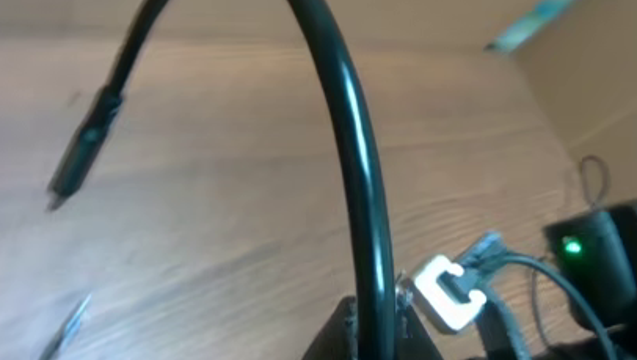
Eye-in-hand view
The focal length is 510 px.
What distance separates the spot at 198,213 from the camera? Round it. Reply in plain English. The spot at 198,213 lies at roughly 50 centimeters from the camera.
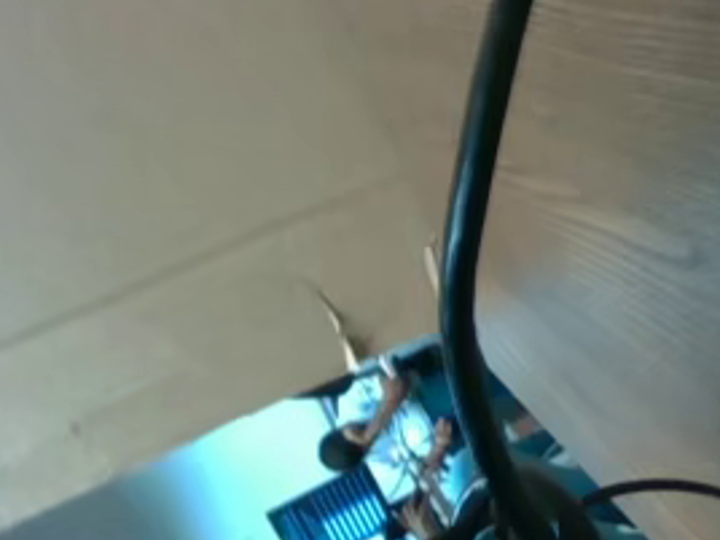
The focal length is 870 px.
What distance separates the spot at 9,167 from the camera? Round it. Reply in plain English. The spot at 9,167 lies at roughly 71 centimeters from the camera.
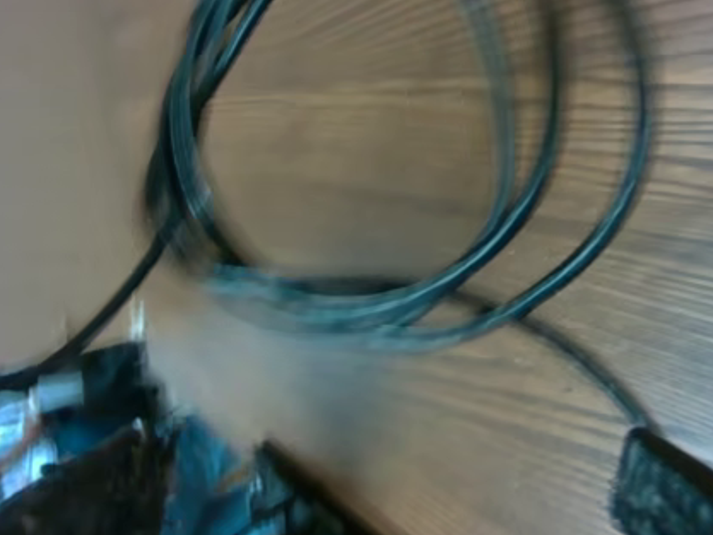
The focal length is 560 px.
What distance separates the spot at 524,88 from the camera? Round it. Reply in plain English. The spot at 524,88 lies at roughly 28 centimeters from the camera.
